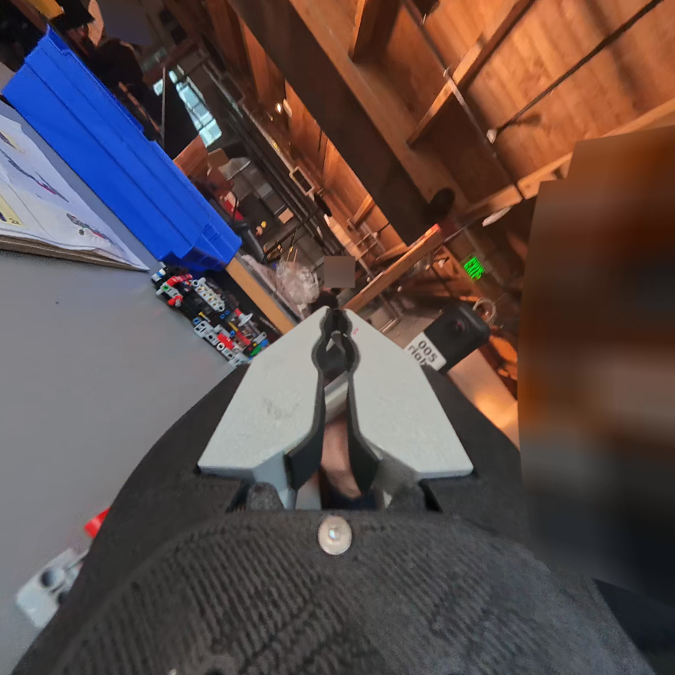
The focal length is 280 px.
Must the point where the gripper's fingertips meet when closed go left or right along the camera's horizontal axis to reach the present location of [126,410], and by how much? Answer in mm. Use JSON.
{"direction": "left", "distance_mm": 126}

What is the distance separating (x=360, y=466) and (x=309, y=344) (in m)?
0.05

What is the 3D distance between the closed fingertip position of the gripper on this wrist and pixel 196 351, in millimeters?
216

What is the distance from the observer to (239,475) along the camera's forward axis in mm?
63

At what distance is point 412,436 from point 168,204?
454mm

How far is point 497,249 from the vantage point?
409.0 cm

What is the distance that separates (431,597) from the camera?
43mm

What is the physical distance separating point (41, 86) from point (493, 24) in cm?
311.9

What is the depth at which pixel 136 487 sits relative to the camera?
0.199 ft

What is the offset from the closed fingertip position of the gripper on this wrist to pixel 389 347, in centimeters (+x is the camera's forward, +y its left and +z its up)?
(-4.9, -1.9, -1.8)

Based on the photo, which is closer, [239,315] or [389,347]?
[389,347]

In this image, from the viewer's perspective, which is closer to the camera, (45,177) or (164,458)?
(164,458)

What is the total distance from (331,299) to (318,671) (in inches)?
62.54

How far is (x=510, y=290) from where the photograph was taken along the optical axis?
4103 millimetres

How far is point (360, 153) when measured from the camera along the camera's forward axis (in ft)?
13.29

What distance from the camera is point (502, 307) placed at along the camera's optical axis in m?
4.27

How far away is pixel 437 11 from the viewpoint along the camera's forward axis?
8.650ft

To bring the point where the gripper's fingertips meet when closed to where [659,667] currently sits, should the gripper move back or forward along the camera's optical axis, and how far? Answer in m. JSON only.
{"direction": "forward", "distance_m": 0.025}

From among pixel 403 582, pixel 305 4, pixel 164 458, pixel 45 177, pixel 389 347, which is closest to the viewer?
pixel 403 582

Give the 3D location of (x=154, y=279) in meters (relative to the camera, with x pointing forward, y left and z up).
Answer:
(0.338, 0.219, 0.069)

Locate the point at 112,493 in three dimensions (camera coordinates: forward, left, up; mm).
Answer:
(129, 103, -71)

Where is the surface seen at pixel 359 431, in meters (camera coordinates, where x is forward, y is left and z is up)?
(0.073, -0.006, -0.024)

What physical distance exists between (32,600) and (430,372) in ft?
0.47

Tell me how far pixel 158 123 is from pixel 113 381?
3.73 meters

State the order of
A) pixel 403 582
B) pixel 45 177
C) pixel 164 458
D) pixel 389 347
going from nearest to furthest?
pixel 403 582 → pixel 164 458 → pixel 389 347 → pixel 45 177

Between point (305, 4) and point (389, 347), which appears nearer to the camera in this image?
point (389, 347)

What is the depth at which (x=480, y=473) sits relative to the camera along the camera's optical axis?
0.209 feet
